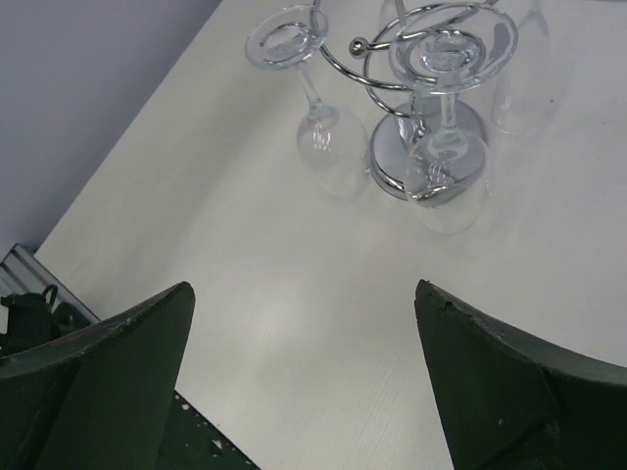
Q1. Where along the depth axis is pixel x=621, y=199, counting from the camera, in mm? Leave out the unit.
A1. 391

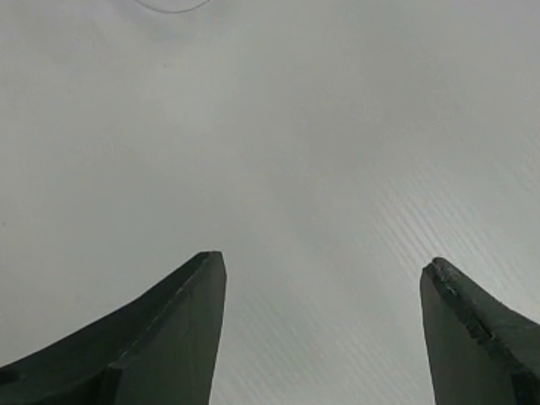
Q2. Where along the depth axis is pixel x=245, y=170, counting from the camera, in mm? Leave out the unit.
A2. 363

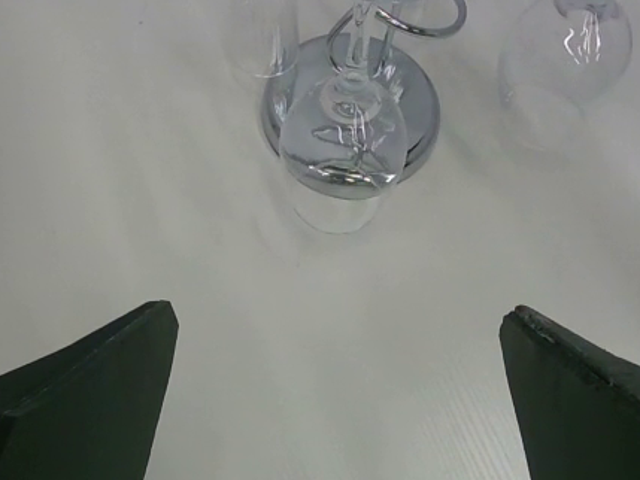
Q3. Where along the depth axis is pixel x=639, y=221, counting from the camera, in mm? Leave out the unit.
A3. 470

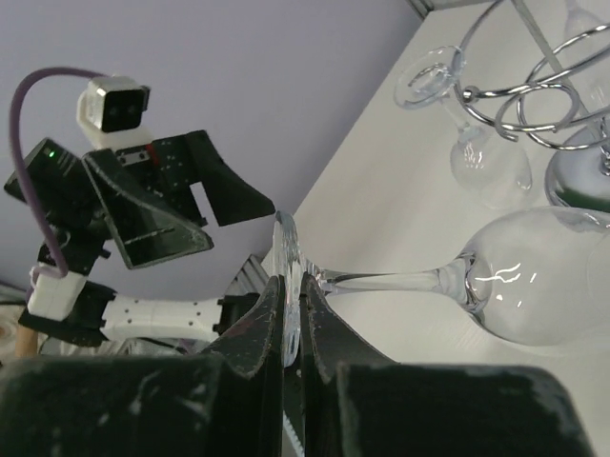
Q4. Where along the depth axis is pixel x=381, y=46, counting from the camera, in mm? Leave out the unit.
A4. 887

